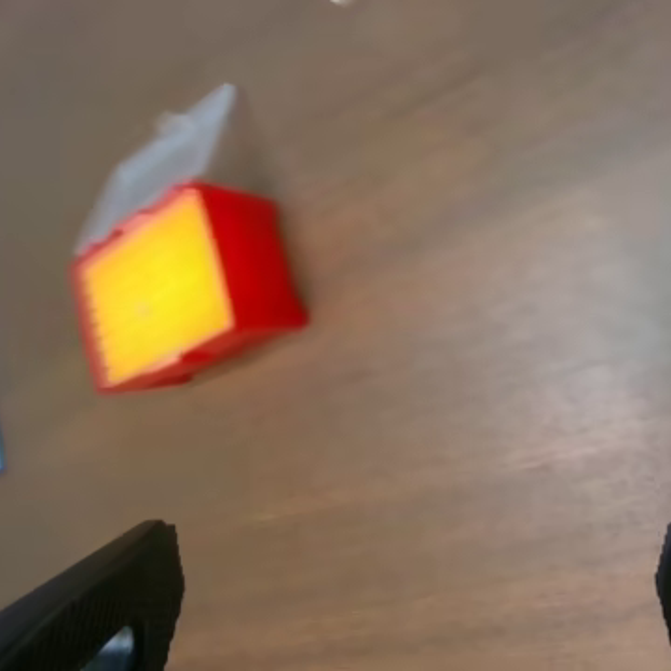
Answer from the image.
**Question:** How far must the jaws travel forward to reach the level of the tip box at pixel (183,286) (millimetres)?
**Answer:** 224 mm

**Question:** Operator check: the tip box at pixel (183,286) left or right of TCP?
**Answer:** Left

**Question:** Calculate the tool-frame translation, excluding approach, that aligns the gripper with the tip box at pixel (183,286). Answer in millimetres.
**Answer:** 130 mm to the left and 55 mm down

